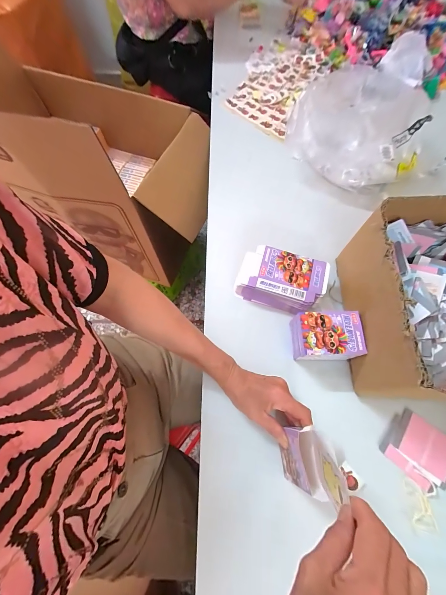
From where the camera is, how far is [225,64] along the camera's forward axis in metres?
0.760

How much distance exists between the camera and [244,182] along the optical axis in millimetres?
664

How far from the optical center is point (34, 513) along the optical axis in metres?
0.193

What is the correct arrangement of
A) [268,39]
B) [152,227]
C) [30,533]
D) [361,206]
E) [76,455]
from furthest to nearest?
[152,227], [268,39], [361,206], [76,455], [30,533]

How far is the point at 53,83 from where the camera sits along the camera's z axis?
763 mm

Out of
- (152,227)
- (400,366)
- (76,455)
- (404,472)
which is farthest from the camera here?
(152,227)

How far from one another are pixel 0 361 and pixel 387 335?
15.69 inches

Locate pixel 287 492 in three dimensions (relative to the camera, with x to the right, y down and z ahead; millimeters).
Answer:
(91, 277, 362)

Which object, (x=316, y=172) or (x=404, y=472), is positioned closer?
(x=404, y=472)

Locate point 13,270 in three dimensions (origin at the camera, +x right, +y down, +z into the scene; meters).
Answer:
(-0.168, -0.022, 0.204)

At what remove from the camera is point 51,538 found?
21.0 cm

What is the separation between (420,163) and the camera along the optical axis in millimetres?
585

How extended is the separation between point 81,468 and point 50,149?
0.534m

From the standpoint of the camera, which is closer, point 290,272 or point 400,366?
point 400,366

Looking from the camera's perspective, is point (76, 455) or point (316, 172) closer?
point (76, 455)

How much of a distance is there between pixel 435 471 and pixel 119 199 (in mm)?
760

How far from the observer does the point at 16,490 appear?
19.1 centimetres

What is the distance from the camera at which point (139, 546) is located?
0.410 meters

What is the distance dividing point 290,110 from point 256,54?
0.989ft

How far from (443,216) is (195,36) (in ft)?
2.949

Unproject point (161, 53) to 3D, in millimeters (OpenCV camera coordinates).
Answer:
(-203, -806, 841)

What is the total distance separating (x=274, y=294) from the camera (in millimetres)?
443

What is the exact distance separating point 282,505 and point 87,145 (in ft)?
2.150
